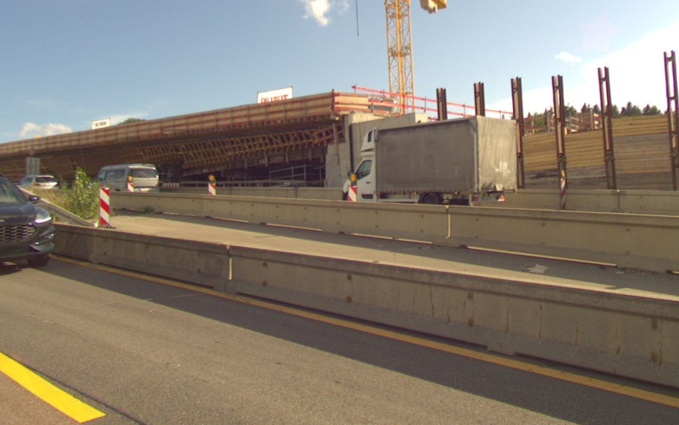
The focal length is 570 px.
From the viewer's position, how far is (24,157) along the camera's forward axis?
2553 inches

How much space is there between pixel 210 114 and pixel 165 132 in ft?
19.2

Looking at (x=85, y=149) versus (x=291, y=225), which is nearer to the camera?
(x=291, y=225)

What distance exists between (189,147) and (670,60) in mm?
35522

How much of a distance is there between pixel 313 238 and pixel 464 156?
7192mm

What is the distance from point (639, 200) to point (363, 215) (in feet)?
34.3

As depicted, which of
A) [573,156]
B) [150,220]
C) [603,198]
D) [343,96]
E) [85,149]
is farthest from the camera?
[85,149]

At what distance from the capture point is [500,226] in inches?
407

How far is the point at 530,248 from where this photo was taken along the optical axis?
971 cm

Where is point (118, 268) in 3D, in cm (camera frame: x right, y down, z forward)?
(-357, 87, 965)

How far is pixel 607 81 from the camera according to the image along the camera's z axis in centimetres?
2254

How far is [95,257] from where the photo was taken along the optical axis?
10.4m

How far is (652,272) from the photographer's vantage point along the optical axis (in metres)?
7.84

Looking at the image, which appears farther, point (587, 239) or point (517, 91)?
point (517, 91)

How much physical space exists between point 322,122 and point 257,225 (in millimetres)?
17045

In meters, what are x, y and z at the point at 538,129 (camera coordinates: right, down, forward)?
(6.77, -2.73, 18.76)

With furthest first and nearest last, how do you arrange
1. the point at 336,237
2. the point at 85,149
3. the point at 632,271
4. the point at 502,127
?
the point at 85,149, the point at 502,127, the point at 336,237, the point at 632,271

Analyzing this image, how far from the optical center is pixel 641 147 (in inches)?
857

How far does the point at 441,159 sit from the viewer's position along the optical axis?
19372 mm

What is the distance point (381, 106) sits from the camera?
34.7m

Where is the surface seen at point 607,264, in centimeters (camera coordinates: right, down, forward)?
(418, 79, 868)

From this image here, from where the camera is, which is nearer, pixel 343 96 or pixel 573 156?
pixel 573 156

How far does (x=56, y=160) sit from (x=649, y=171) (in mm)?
59365
